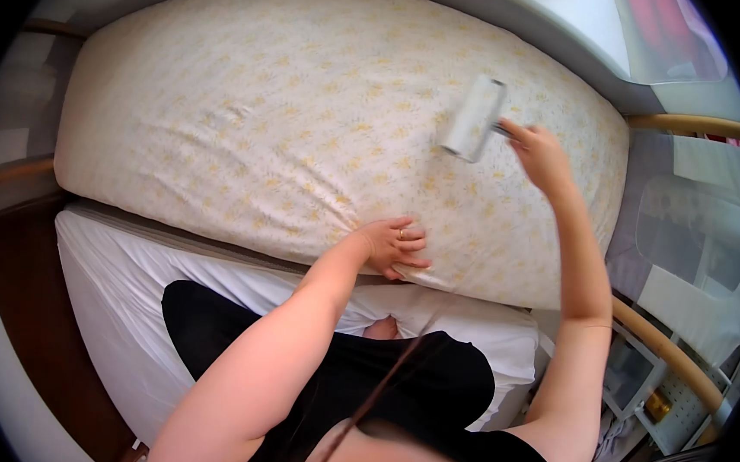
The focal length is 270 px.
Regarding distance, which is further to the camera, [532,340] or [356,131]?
[532,340]

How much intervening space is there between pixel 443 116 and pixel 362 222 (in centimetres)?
26.6

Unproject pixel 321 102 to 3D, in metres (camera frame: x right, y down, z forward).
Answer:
(-0.088, -0.243, 0.447)

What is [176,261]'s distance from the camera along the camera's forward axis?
56.4cm

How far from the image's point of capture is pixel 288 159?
481 mm

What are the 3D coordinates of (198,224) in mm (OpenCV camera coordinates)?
(-382, -21, 502)

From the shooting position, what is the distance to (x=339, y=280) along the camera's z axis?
344 millimetres

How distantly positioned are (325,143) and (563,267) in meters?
0.459

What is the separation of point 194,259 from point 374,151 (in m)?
0.520

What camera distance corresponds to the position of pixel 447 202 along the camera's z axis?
0.503 m

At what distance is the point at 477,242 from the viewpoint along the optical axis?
1.715ft

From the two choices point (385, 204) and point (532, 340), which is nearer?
point (385, 204)

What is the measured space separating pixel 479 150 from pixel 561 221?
0.599 ft

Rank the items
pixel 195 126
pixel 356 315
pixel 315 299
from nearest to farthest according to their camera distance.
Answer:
1. pixel 315 299
2. pixel 195 126
3. pixel 356 315

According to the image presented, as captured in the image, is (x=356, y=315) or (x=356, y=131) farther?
(x=356, y=315)

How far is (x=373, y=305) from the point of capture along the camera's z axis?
0.648m

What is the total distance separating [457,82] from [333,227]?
0.390m

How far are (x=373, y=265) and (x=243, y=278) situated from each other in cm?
32.3

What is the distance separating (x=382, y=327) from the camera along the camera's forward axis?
0.693m

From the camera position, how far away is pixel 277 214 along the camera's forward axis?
502 mm

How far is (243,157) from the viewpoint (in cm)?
47.0

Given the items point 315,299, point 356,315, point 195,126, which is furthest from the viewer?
point 356,315

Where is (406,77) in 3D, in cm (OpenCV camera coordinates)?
(7.1, -29.5, 44.2)
